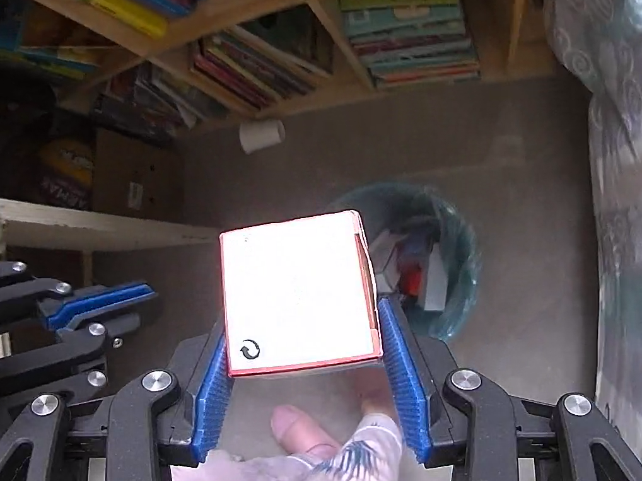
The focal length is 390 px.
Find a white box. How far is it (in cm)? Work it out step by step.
Position in the image: (300, 291)
Endpoints: (222, 303), (376, 286)
Apparent span = sqrt((376 - 222)**2 + (303 - 286)**2) = 155 px
Real span ~ 4.1 cm
Distance = focal length * real span / apparent span = 390 * 4.1 / 155 = 10.3 cm
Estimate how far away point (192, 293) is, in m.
0.934
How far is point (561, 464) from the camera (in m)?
0.051
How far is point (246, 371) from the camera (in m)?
0.090
